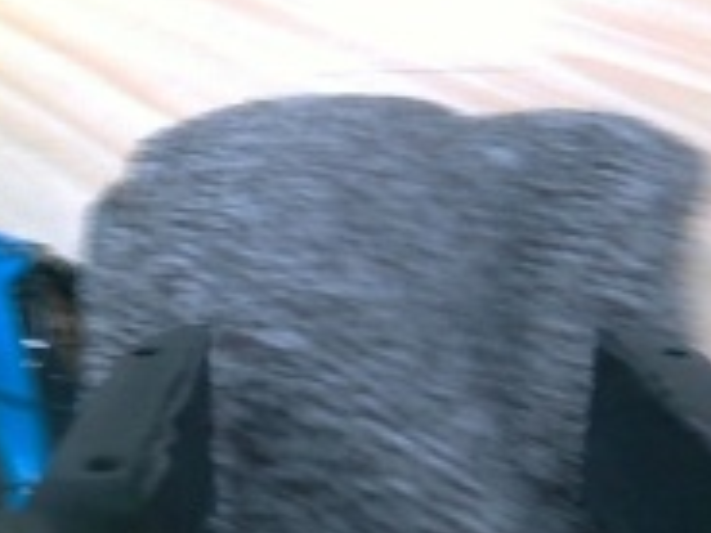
How far is the grey terry cloth near (399, 357) from where the picture was taken? 0.112 meters.
If I'm looking through this camera, how far away is the spot at pixel (550, 318)? 0.119 meters.
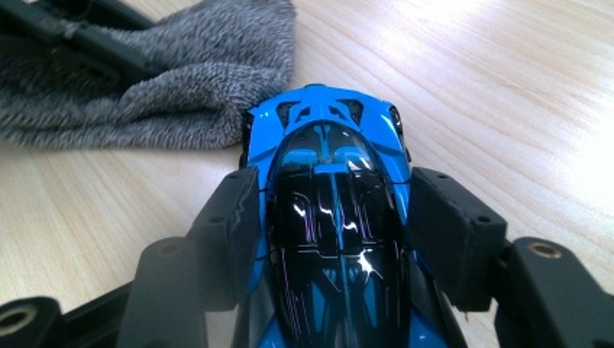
How far is the tabletop near (507, 87) from where the picture was taken? 0.174 meters.
If I'm looking through this camera, how far away is the blue car near (333, 218)? 0.081 meters.
